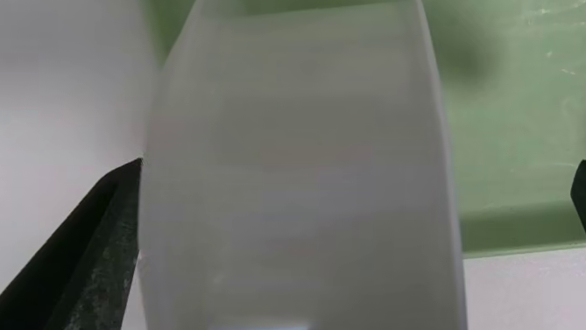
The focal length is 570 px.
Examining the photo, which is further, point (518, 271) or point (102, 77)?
point (518, 271)

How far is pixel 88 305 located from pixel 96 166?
0.299 ft

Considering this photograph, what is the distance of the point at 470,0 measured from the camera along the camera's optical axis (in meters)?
0.14

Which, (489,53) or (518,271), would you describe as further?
(518,271)

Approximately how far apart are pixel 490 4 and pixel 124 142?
0.11 m

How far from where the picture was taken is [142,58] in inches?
6.01

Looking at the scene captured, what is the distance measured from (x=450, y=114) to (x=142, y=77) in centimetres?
8.4

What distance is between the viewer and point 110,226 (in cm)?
10.0

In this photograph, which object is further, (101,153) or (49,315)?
(101,153)

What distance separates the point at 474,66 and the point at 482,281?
0.08 meters

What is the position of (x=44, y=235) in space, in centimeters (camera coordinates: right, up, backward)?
(-8.1, -2.3, -18.7)

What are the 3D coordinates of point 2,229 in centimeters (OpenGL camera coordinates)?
(-9.5, -2.1, -18.7)

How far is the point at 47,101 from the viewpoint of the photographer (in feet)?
0.53

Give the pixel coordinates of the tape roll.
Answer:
(302, 253)

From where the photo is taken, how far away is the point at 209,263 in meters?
0.07

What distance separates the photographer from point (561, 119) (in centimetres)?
15.2

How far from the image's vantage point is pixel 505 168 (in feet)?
0.53

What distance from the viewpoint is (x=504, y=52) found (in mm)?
144
